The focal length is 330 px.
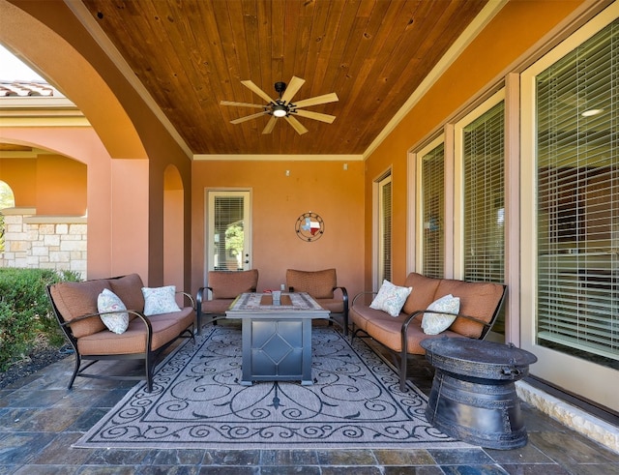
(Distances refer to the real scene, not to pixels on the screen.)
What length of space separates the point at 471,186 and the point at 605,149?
52.2 inches

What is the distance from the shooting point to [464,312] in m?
2.63

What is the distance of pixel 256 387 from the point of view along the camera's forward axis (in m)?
2.67

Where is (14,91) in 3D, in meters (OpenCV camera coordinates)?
(-3.65, -1.80, 4.03)

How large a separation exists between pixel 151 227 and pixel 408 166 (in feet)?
11.2

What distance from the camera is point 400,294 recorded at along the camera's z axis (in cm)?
354

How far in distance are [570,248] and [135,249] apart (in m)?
4.25

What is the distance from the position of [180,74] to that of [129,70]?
506 mm

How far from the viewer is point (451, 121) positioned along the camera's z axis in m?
3.34

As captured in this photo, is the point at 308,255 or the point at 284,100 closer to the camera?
the point at 284,100

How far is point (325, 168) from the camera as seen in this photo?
6496 millimetres

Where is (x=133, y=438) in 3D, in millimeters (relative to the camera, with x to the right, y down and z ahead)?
(-1019, 1168, 1894)

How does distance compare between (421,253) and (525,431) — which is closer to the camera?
(525,431)

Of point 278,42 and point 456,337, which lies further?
point 278,42

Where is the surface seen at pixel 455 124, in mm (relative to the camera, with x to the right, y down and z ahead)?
(1514, -1177, 3393)

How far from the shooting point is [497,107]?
281 centimetres

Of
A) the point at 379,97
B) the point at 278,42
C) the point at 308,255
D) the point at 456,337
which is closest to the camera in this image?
the point at 456,337

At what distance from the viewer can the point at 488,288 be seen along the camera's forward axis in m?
2.53

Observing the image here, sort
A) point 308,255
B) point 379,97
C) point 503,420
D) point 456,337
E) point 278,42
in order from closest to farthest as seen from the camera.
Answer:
point 503,420 < point 456,337 < point 278,42 < point 379,97 < point 308,255

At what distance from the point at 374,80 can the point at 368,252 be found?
321cm

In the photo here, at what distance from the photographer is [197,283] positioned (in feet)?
20.7

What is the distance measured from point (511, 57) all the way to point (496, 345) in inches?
83.0

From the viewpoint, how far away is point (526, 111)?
244 cm
